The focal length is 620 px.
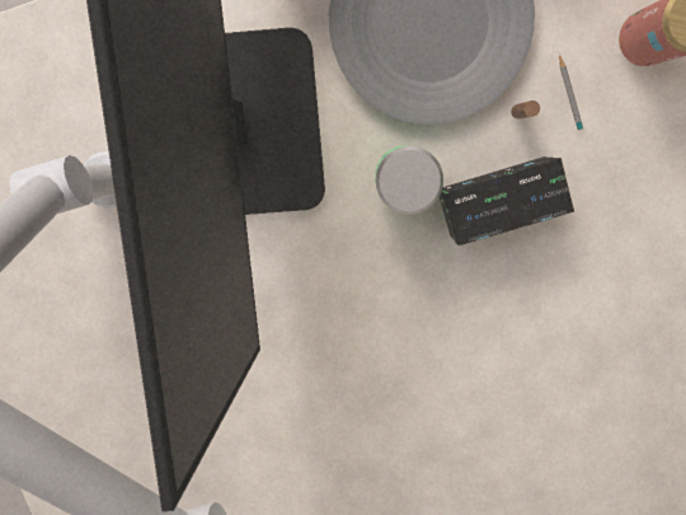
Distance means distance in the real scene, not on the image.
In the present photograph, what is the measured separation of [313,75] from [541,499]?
0.640 m

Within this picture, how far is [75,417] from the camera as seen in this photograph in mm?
855

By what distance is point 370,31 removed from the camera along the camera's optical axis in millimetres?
741

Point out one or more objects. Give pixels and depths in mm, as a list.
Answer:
- plate (431,28): 738 mm
- can (675,26): 614 mm
- monitor (195,176): 500 mm
- box (506,200): 701 mm

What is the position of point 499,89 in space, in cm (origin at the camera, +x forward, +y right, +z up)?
(73.2, 18.8, 20.0)

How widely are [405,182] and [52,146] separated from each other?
45.2 centimetres

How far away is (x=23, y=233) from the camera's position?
1.734 ft

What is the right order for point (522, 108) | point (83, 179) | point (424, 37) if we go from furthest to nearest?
1. point (424, 37)
2. point (522, 108)
3. point (83, 179)

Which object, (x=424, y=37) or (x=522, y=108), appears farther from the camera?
(x=424, y=37)

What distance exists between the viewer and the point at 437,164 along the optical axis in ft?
2.178

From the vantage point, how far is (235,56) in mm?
749

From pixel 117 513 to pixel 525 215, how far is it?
0.504m

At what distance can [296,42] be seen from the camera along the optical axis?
29.23 inches

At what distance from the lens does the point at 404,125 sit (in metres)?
0.764

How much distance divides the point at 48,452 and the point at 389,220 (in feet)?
1.571

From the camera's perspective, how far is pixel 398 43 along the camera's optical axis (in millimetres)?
743

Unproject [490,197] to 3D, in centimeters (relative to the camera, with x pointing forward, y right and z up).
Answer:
(70.2, 16.9, 6.8)

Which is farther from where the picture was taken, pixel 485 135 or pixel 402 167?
pixel 485 135
